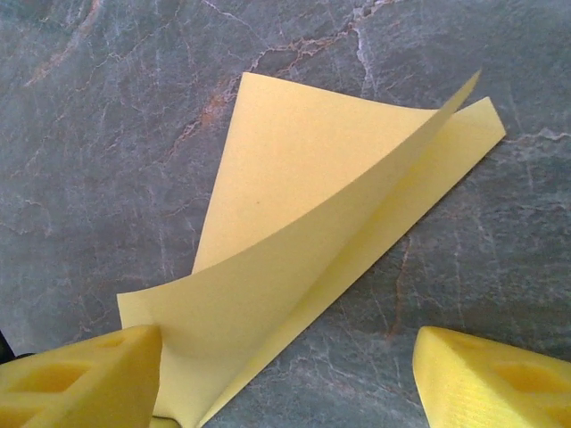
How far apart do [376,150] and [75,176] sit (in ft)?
0.59

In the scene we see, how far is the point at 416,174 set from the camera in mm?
92

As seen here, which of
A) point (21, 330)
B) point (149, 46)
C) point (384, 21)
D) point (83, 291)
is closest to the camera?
point (384, 21)

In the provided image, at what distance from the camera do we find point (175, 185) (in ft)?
0.49

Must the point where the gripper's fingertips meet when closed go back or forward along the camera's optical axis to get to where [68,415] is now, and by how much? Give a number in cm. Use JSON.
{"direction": "back", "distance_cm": 3.8}

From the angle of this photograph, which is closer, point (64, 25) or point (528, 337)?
point (528, 337)

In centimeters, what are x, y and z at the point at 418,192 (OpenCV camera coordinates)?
(3.4, -0.5, 9.2)

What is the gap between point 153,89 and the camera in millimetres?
157

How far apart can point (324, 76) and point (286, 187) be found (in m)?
0.04

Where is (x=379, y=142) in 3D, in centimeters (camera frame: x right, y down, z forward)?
(2.5, -1.9, 9.6)

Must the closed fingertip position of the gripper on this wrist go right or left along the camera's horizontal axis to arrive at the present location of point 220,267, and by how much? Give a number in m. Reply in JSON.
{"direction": "left", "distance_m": 0.020}

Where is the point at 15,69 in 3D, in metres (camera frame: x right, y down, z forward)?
(-0.193, -0.100, 0.244)

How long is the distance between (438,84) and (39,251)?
252 mm

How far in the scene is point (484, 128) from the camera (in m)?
0.08

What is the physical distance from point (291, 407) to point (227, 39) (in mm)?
135

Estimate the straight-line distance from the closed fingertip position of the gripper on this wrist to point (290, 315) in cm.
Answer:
1.9

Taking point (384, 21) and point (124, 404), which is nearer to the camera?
point (124, 404)

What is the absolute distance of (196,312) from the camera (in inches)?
4.13

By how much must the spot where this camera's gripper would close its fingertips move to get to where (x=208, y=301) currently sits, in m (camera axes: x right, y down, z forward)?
(-0.024, -0.008, 0.010)

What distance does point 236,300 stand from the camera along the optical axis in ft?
0.33

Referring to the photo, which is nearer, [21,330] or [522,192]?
[522,192]

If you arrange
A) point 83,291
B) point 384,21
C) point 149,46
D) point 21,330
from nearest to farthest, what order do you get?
point 384,21 < point 149,46 < point 83,291 < point 21,330

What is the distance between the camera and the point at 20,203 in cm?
24.4

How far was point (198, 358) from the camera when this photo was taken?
109mm

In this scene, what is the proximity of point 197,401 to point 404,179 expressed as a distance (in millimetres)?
102

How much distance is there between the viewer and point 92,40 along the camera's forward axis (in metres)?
0.19
